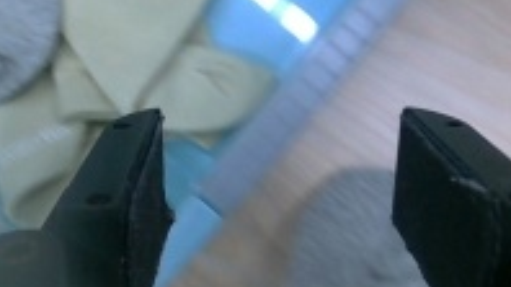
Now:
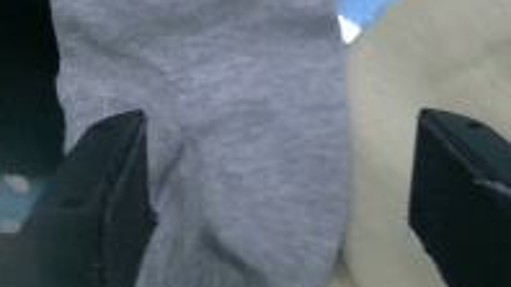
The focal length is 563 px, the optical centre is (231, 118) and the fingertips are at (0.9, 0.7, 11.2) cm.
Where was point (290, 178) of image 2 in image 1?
[24, 0]
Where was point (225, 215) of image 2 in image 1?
out of view
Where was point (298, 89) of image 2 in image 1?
out of view
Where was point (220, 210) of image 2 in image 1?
out of view
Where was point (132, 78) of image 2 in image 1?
out of view
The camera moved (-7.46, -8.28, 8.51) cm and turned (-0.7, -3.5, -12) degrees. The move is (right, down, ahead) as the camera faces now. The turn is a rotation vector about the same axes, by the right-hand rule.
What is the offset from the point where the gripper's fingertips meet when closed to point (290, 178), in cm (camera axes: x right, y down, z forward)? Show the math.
In image 1: (24, 0)
Lens distortion: small
With the camera's turn undone = (24, 0) rotated by (0.7, 3.5, 12) degrees = (90, -41)
Shift in y = -41 − 178 = -219 px
Pixels from centre = -41 − 118 = -159 px
Depth = (focal length × move down − pixels from centre × move ahead) / shift = (563 × (-8.28) − (-159) × 8.51) / (-219) = (-4661.64 − (-1353.09)) / (-219) = -3308.55 / (-219) = 15.1 cm
Right of the camera = (x − centre x) × depth / focal length = (290 − 231) × 15.1 / 563 = 1.6 cm
Down from the camera = (y − centre y) × depth / focal length = (178 − 118) × 15.1 / 563 = 1.6 cm
Offset = (right, down, depth) − fingertips = (1.6, 1.6, 15.1) − (0.9, 0.7, 11.2) = (0.7, 0.9, 3.9) cm
Between the fingers? no
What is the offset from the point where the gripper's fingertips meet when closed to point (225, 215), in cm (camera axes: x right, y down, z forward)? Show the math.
In image 1: out of view, so can't triangulate
Depth by eye ≈ 14.9 cm
Right of the camera = (x − centre x) × depth / focal length = (225 − 231) × 14.9 / 563 = -0.2 cm
Down from the camera = (y − centre y) × depth / focal length = (215 − 118) × 14.9 / 563 = 2.6 cm
Offset = (right, down, depth) − fingertips = (-0.2, 2.6, 14.9) − (0.9, 0.7, 11.2) = (-1.1, 1.9, 3.7) cm
Between the fingers? no
